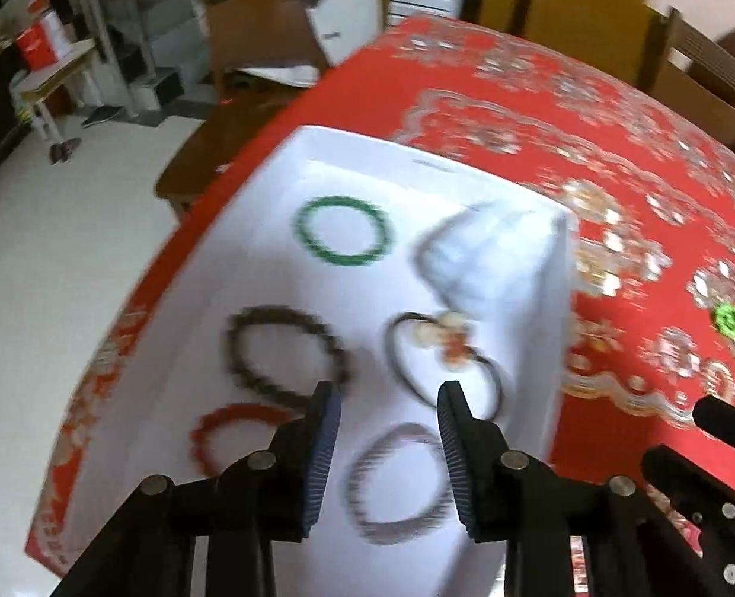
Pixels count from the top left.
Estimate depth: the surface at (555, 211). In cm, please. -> 22.3 cm
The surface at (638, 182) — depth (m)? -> 0.292 m
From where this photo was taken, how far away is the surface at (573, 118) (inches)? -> 13.3 in
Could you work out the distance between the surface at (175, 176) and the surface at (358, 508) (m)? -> 0.849 m
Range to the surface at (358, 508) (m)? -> 0.163 m
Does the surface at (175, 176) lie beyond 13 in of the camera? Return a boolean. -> true
